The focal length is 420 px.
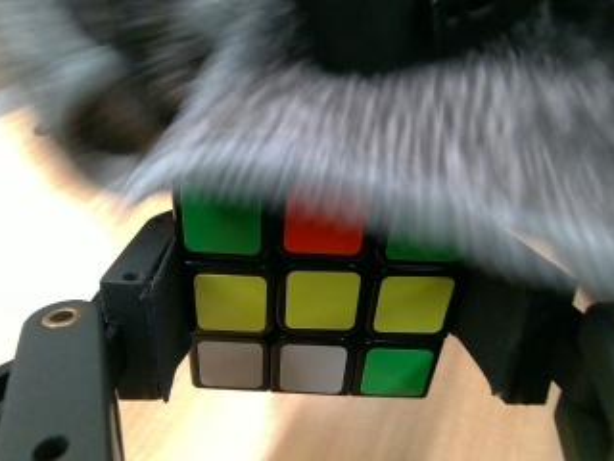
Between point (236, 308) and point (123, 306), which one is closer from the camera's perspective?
point (123, 306)

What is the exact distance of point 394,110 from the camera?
7.8 cm

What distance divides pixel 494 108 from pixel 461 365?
0.507 feet

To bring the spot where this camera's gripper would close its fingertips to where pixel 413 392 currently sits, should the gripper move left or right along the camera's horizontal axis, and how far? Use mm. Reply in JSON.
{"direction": "right", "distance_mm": 25}

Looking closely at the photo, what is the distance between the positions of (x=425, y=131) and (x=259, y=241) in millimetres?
38

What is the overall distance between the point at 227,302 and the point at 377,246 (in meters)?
0.034

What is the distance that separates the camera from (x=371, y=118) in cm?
7.7

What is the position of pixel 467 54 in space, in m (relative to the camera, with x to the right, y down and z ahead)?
(0.031, -0.034, 0.084)

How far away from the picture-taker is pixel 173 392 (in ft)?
0.650

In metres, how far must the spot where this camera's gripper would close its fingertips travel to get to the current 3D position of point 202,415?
0.119

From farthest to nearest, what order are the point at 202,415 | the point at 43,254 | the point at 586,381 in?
the point at 43,254, the point at 202,415, the point at 586,381

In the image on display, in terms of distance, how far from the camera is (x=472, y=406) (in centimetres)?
18.7

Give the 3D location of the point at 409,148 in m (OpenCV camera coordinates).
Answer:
(0.018, -0.014, 0.074)

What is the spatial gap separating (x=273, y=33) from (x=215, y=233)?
0.136 feet

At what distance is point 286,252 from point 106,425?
4.8 centimetres

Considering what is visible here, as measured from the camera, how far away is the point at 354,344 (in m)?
0.095

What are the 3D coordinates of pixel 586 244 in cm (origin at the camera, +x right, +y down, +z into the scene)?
(4.4, 0.2, 6.9)

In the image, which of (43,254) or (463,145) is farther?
(43,254)

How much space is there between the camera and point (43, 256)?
0.902 feet

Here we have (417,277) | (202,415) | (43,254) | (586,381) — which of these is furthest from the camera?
(43,254)

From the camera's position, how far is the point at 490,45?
8.4 cm

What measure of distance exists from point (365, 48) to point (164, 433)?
7.12 inches

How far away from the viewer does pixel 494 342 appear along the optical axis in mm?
81

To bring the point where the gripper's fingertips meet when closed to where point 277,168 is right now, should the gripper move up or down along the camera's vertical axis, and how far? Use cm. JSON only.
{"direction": "up", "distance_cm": 1.8}

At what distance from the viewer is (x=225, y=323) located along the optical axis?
9.2 centimetres

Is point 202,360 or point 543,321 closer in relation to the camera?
point 543,321

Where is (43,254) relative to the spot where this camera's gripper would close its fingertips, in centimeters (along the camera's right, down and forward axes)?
(-18.5, 0.9, 16.2)
